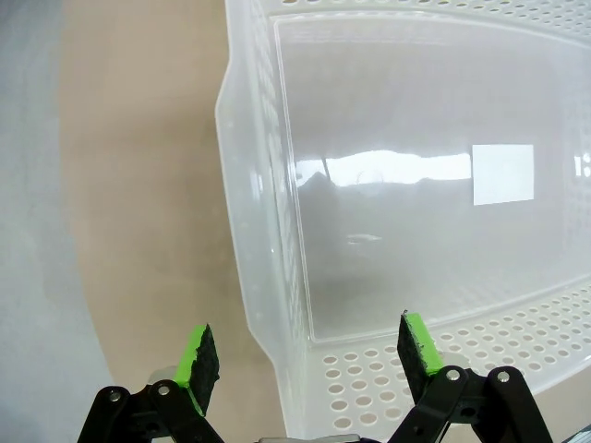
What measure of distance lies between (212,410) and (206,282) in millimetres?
99

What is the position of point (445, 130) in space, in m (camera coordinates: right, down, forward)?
(0.082, -0.053, 0.166)

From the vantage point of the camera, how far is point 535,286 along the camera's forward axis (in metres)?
0.192

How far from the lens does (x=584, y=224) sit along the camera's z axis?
0.602ft

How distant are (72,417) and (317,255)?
255mm

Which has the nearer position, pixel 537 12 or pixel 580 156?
pixel 537 12

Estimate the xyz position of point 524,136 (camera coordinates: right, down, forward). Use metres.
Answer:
(0.142, -0.056, 0.167)

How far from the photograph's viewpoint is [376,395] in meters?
0.148

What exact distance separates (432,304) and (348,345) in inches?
2.26

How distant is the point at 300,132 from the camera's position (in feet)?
0.537

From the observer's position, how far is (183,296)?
182 millimetres

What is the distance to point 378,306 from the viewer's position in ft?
0.617

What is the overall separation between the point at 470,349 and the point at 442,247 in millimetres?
64

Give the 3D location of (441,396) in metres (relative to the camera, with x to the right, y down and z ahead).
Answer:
(0.044, 0.051, 0.085)

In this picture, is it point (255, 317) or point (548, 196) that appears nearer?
point (255, 317)

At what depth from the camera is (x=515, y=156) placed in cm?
17.0

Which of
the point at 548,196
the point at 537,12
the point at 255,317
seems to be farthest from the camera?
the point at 548,196

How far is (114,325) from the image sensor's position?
0.608 feet

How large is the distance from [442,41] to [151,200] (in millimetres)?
183

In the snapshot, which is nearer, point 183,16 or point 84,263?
point 183,16

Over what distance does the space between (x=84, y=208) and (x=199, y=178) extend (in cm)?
7.4

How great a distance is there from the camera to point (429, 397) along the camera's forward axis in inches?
3.39

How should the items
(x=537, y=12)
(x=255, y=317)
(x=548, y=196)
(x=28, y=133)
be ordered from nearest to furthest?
(x=255, y=317) < (x=537, y=12) < (x=28, y=133) < (x=548, y=196)
